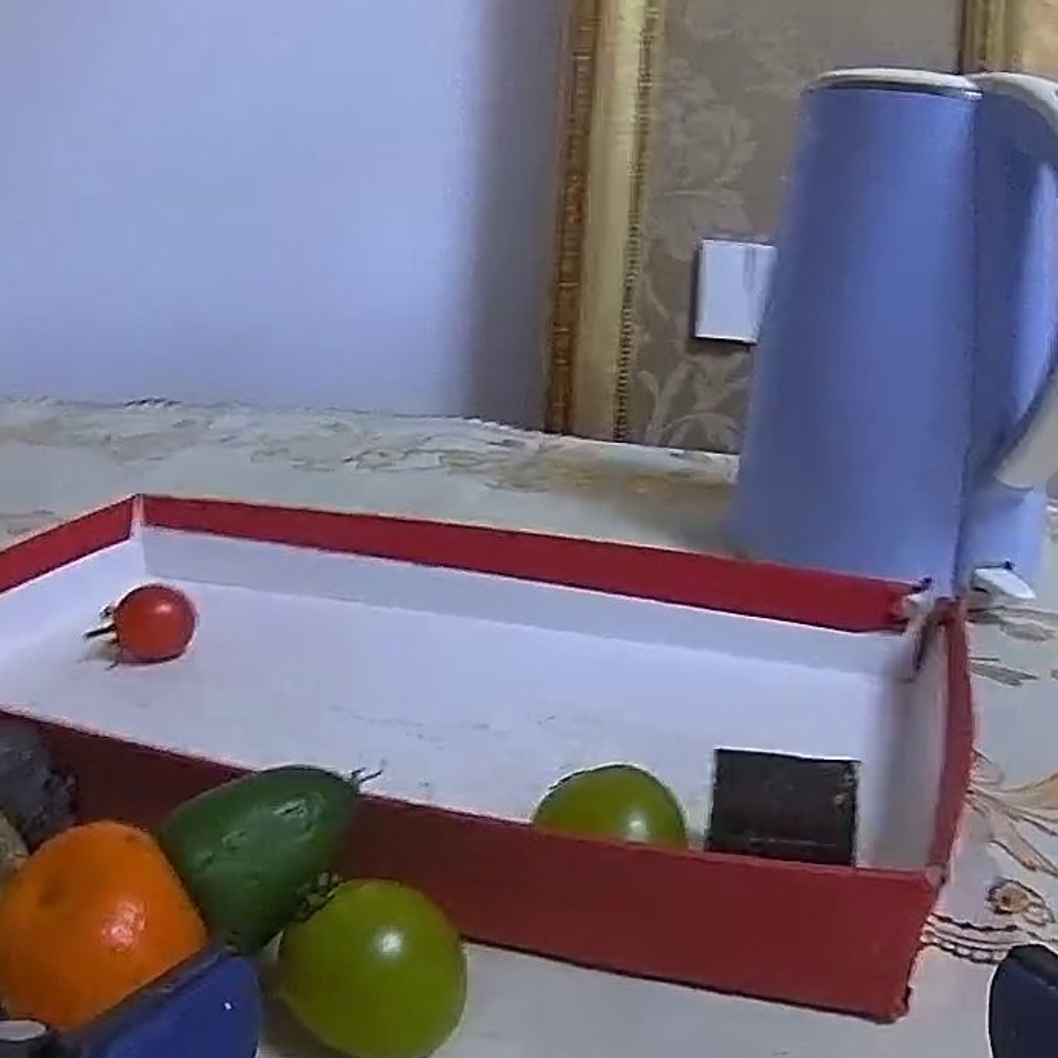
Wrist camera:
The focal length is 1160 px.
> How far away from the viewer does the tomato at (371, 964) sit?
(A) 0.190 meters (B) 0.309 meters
(A) 0.190 meters
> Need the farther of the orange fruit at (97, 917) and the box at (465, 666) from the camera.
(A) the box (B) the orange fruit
(A) the box
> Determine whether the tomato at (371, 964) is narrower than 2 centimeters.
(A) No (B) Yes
(A) No
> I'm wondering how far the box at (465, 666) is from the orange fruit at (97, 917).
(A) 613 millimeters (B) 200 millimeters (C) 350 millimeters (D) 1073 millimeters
(B) 200 millimeters
